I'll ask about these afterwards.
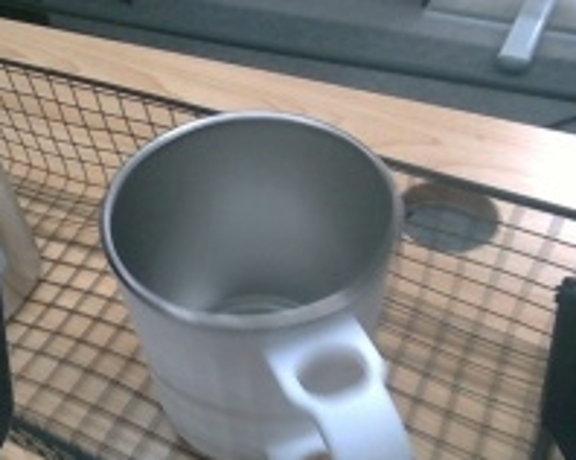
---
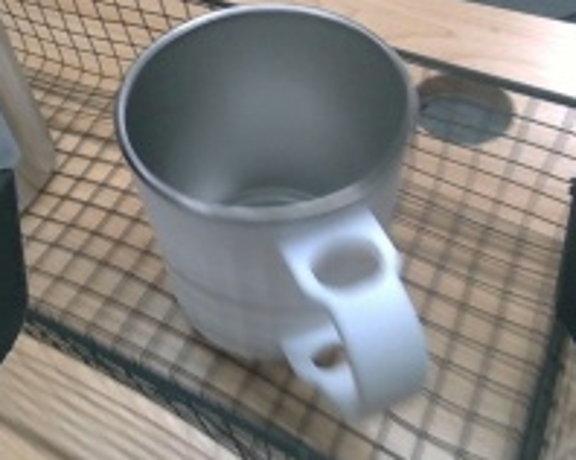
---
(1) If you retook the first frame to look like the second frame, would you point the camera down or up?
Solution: down
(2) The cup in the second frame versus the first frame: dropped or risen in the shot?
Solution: risen
